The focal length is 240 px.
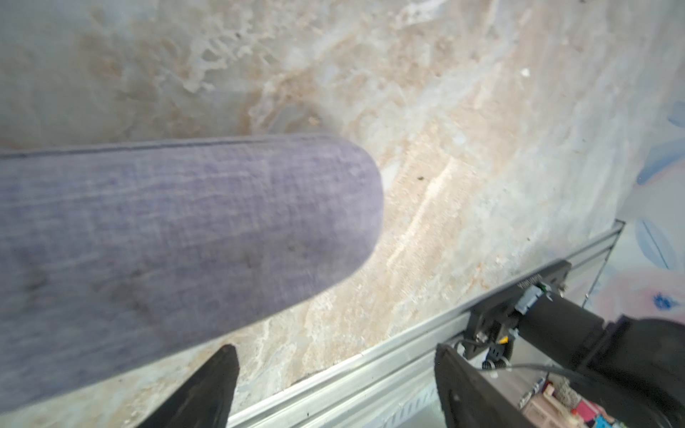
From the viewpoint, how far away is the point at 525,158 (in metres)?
0.196

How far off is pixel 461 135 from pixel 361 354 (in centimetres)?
16.0

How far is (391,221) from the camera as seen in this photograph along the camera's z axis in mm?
148

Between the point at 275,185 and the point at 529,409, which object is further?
the point at 529,409

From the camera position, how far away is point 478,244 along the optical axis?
8.14 inches

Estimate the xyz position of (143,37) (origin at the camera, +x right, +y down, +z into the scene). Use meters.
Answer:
(-0.058, -0.050, 0.071)

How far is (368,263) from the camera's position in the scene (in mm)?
151

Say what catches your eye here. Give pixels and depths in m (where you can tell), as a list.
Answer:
- aluminium rail [370,370]: 0.194 m
- case [186,241]

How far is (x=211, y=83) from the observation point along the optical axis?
0.272 feet

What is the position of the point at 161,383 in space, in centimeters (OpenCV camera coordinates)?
(-8.1, 7.1, 11.1)

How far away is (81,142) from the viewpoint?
0.239 feet

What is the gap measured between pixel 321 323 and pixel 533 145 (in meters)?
0.211

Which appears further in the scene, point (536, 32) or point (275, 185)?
point (536, 32)

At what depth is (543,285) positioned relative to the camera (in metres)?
0.276

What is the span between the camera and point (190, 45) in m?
0.077

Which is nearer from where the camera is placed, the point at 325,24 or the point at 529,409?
the point at 325,24

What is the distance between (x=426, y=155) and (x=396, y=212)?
3.6 centimetres

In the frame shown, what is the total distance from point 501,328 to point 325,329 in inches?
8.35
